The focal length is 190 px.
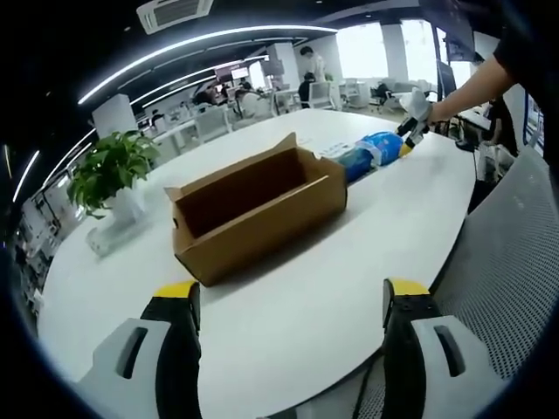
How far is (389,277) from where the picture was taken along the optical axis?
21.4 centimetres

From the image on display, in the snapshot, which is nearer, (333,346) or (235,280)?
(333,346)

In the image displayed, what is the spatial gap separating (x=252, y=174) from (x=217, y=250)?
191mm

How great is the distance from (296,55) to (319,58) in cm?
322.0

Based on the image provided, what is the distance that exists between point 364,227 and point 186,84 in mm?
6674

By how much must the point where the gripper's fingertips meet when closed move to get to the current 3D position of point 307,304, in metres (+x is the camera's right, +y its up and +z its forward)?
(0.030, -0.081, 0.091)

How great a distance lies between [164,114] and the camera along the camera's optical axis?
454.4 cm

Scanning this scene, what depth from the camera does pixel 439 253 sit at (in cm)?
21.2

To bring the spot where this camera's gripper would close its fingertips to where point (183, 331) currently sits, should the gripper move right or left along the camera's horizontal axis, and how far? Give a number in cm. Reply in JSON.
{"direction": "left", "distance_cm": 4.5}

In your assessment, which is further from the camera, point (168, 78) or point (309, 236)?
point (168, 78)

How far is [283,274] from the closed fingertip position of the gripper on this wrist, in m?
0.14

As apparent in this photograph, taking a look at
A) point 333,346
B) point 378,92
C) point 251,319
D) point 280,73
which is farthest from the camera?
point 378,92

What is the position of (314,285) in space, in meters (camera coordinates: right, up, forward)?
(0.038, -0.114, 0.235)

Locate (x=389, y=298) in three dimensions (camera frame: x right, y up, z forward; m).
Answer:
(0.056, -0.052, 0.079)

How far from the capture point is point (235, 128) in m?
2.63

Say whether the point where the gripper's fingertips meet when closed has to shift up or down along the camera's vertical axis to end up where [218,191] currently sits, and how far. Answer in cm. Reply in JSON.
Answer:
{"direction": "up", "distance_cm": 7.3}

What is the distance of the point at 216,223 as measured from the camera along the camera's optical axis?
1.213 feet

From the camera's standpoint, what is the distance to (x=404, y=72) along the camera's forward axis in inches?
122.35

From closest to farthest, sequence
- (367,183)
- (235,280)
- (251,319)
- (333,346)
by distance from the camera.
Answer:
(333,346) < (251,319) < (235,280) < (367,183)

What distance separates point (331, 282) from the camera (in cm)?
23.4

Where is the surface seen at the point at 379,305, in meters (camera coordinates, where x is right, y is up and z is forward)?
(0.118, -0.130, 0.188)

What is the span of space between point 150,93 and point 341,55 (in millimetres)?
6171

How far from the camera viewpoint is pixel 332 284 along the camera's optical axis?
0.758 ft

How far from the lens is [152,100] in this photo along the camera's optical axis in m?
4.10

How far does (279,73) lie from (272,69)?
17.3 cm

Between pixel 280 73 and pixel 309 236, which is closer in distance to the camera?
pixel 309 236

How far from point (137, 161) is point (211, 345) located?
56.6 cm
